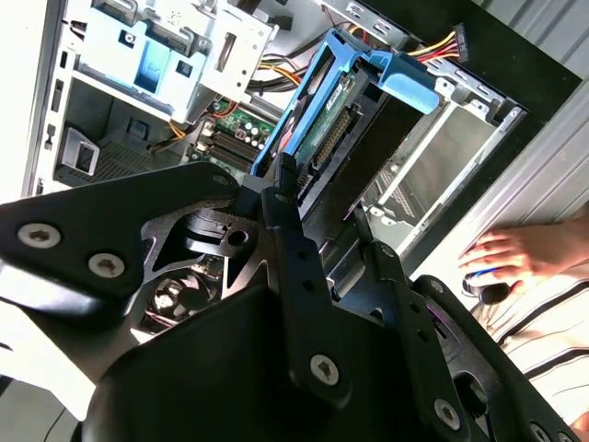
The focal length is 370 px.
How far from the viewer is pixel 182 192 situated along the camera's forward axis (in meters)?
0.096

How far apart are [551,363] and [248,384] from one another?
0.739 meters

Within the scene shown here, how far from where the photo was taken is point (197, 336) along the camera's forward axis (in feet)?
0.222

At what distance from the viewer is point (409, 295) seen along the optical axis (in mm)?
100

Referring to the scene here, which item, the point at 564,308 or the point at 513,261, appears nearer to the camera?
the point at 513,261

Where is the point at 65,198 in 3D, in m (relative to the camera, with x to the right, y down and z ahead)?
(-0.048, -0.004, 0.076)

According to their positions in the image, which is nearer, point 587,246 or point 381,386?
point 381,386

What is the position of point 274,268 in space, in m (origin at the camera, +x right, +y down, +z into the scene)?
(-0.004, 0.012, 0.086)

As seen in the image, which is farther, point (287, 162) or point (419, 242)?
point (419, 242)

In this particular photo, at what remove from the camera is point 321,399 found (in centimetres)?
6.0

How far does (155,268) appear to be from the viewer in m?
0.098

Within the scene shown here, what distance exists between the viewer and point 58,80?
272 mm

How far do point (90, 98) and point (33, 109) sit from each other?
0.069m

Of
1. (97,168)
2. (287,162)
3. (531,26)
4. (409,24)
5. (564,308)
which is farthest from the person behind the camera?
(564,308)

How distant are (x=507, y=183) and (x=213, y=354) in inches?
21.09

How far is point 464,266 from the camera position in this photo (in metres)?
0.551

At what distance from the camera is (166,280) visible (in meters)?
0.472

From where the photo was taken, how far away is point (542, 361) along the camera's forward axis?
2.062 feet

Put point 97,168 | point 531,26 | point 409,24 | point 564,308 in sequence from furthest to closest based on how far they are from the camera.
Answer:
point 564,308 > point 531,26 > point 97,168 > point 409,24

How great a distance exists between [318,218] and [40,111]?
0.262 m

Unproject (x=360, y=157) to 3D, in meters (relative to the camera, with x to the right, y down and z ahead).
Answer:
(0.025, -0.023, 0.134)

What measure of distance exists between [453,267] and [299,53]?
0.393 metres

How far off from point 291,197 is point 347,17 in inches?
7.35
